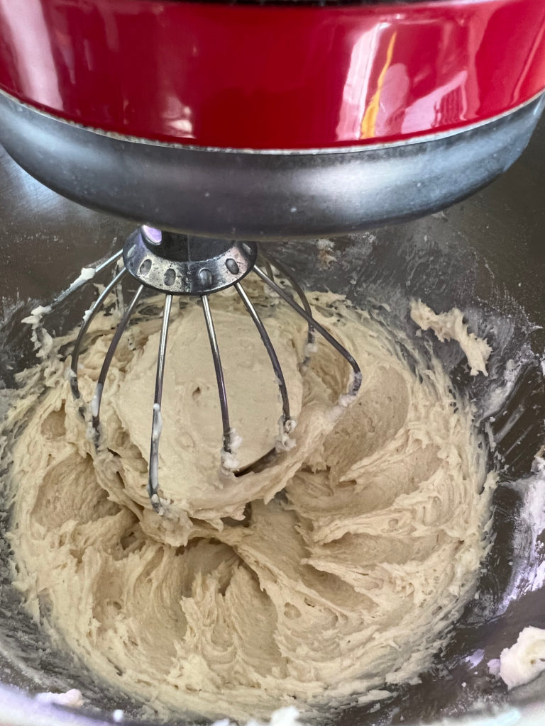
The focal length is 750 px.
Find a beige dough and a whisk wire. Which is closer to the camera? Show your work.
Beige dough: pixel (299, 544), depth ≈ 31.1 cm
Whisk wire: pixel (157, 410), depth ≈ 24.8 cm
Compare the depths: 24.8 < 31.1
Closer: whisk wire
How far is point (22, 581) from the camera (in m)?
0.282
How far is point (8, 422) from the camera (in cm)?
32.2
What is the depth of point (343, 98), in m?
0.144
